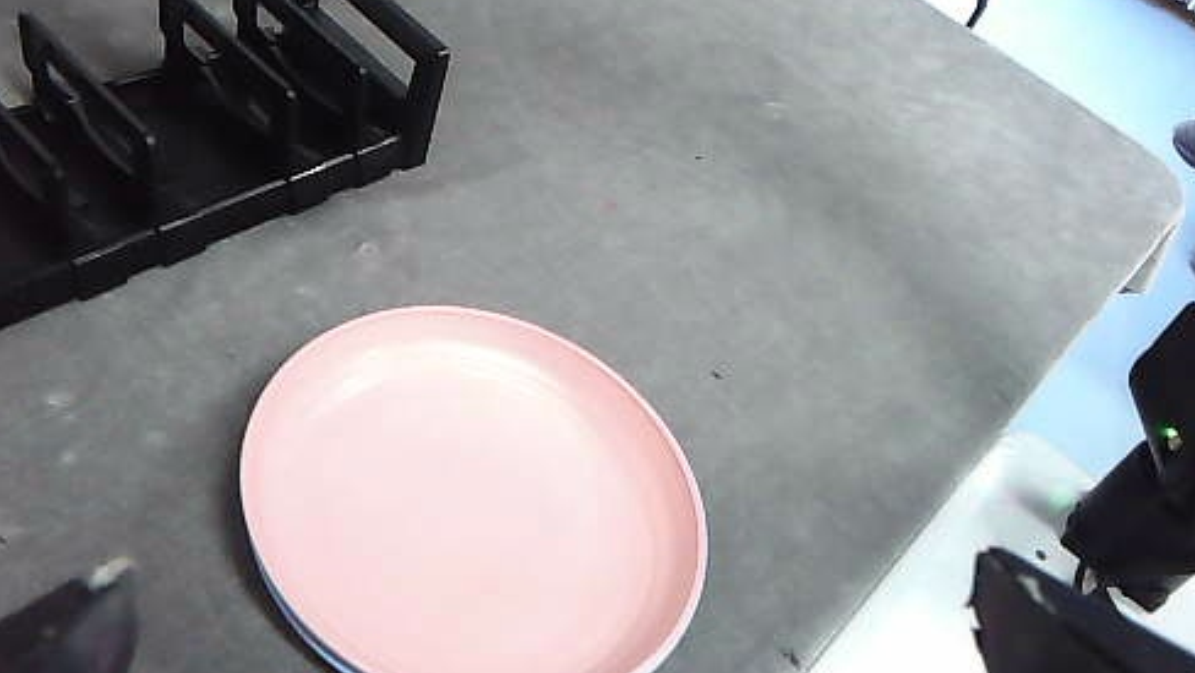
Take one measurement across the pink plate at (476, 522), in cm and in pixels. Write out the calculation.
Real span ~ 19.9 cm
Opposite edges: (251, 424), (694, 601)
Apparent span = sqrt((694 - 251)**2 + (601 - 424)**2) = 477 px
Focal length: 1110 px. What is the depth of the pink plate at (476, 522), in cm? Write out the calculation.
Depth = focal length * real span / apparent span = 1110 * 19.9 / 477 = 46.3 cm
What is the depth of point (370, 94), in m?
0.611
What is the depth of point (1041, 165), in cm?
84.6
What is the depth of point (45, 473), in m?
0.456
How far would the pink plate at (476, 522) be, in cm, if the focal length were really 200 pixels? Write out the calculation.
Depth = focal length * real span / apparent span = 200 * 19.9 / 477 = 8.3 cm
